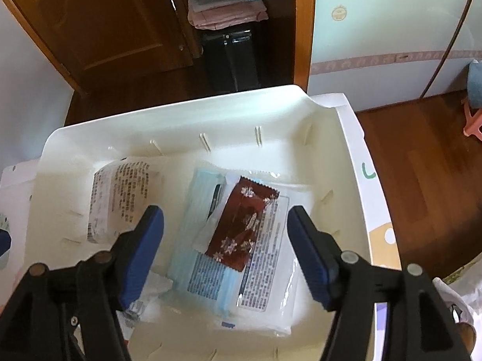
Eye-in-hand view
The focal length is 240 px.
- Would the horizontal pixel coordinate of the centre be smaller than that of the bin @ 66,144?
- No
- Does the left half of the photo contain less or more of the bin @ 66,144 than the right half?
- More
